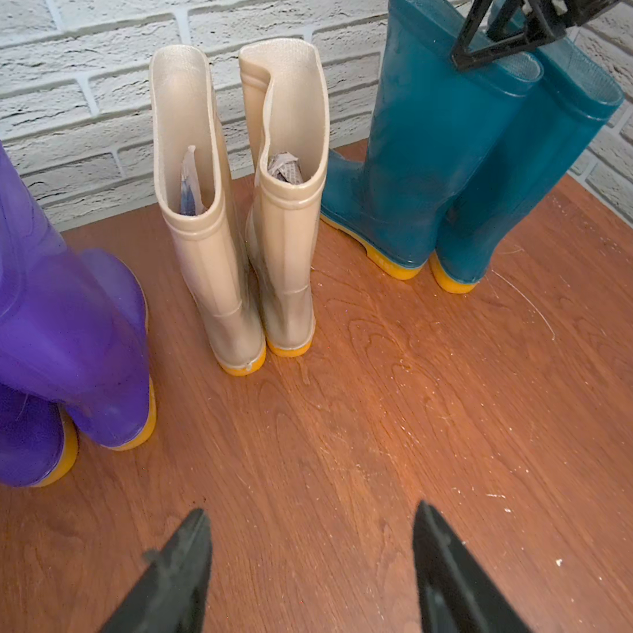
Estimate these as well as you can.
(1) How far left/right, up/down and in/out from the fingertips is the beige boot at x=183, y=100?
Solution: left 10 cm, up 8 cm, forward 27 cm
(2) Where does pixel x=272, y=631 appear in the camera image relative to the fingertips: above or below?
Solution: below
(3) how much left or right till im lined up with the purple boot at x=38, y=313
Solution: left 15 cm
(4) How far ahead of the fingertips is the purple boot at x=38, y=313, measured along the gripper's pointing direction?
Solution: 12 cm
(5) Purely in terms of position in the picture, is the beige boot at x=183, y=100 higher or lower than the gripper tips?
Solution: higher
